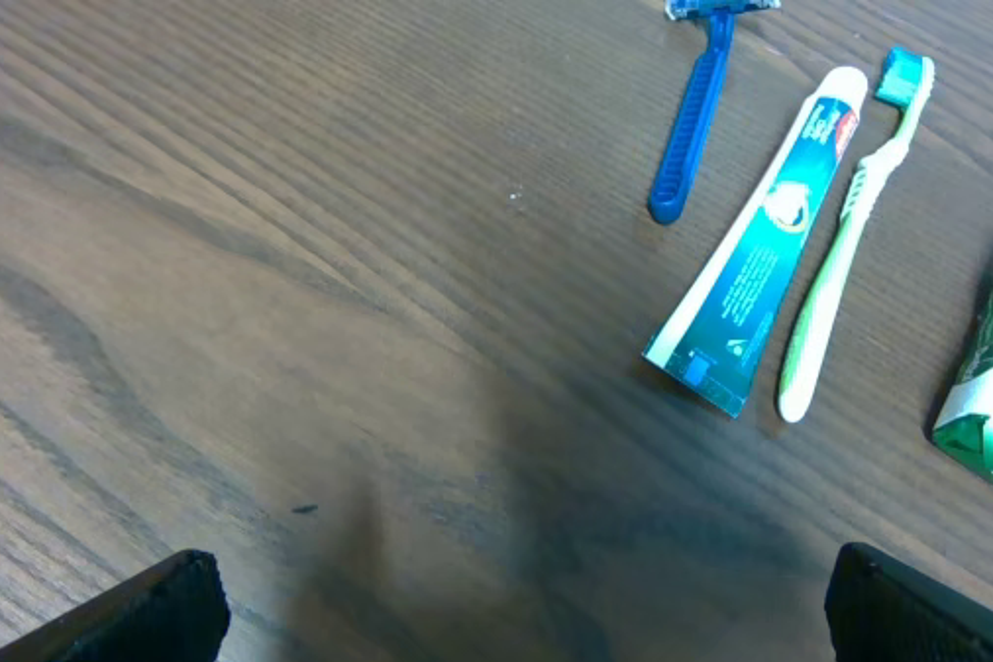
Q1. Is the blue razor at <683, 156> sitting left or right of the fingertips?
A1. right

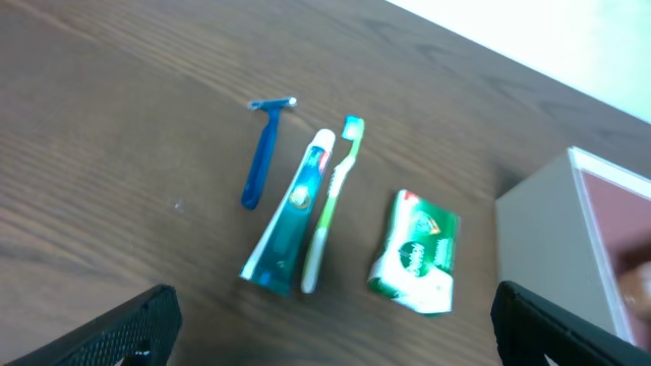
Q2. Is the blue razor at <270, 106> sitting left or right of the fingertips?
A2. left

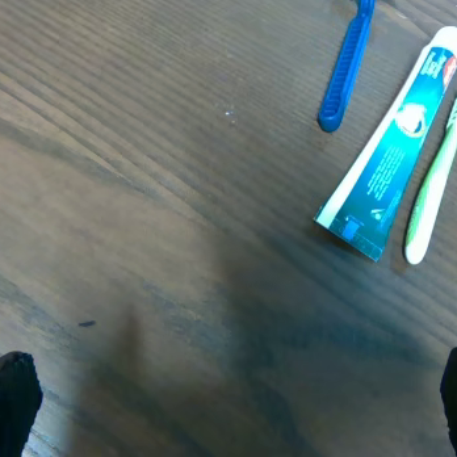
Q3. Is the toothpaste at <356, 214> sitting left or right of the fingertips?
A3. right

